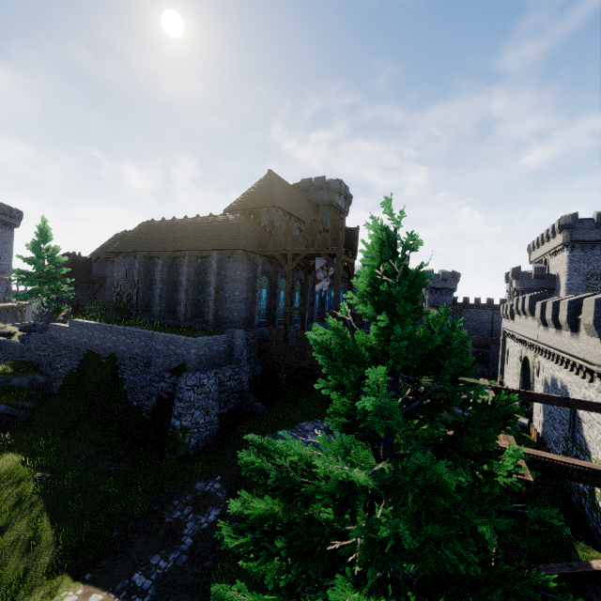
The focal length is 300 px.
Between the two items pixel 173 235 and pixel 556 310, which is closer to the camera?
pixel 556 310

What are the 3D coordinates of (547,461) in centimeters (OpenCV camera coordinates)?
(480, 313, 585)

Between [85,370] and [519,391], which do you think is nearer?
[519,391]

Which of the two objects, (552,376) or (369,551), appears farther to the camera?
(552,376)

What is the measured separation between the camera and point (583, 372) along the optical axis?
16781 millimetres

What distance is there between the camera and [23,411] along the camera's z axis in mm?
21578

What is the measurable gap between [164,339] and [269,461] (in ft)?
53.2

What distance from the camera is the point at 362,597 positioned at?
3.29 metres

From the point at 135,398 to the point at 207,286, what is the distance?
884 cm

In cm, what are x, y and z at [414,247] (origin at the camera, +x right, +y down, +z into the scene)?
(151, -70, 398)

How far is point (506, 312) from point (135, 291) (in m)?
41.9

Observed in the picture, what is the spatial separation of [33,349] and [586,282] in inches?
2403

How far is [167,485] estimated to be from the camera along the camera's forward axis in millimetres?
14031

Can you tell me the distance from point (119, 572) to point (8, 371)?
21007 mm

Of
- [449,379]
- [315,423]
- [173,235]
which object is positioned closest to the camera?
[449,379]

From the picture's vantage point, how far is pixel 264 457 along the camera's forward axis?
14.0 feet

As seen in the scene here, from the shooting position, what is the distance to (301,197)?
4138 cm

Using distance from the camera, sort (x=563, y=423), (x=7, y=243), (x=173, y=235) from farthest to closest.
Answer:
(x=7, y=243) → (x=173, y=235) → (x=563, y=423)

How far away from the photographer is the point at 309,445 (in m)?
3.38

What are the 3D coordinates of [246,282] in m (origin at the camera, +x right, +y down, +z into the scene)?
(-4.09, -1.39, 22.73)

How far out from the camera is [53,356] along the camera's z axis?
2411cm

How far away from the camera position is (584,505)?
52.2 feet

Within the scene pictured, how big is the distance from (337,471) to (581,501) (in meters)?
22.1
